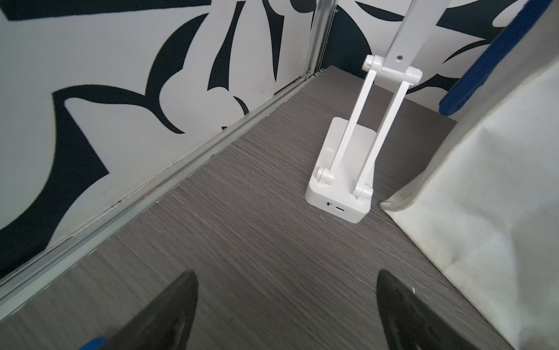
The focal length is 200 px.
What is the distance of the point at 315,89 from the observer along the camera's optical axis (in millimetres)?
392

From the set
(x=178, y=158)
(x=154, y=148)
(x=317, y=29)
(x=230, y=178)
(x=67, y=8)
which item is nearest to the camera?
(x=67, y=8)

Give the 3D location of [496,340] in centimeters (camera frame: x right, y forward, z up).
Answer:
(18.2, 17.2, -12.9)

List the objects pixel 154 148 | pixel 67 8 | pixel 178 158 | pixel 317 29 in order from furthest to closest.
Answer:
pixel 317 29
pixel 178 158
pixel 154 148
pixel 67 8

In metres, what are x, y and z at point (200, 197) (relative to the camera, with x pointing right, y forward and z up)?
(-0.082, 0.213, -0.021)

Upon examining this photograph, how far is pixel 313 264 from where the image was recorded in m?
0.19

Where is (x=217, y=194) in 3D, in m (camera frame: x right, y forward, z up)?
(-0.066, 0.218, -0.019)

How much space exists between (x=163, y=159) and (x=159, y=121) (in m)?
0.05

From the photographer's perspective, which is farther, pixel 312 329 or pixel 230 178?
pixel 230 178

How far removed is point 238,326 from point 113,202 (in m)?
0.21

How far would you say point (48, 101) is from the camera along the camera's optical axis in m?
0.16

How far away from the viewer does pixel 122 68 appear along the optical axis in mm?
188

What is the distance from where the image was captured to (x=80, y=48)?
15.9 cm

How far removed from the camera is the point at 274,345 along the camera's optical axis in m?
0.15

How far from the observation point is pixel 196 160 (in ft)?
1.04

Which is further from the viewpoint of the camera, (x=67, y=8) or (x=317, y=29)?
(x=317, y=29)

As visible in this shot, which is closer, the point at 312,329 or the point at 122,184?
the point at 312,329

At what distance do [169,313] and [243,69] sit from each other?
1.081 ft

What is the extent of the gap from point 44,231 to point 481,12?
66.3 centimetres

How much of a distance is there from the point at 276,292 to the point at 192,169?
19.9 cm

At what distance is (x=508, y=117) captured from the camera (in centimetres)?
13.6

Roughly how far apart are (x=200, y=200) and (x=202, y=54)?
0.564ft

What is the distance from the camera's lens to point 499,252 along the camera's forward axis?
16.7 centimetres
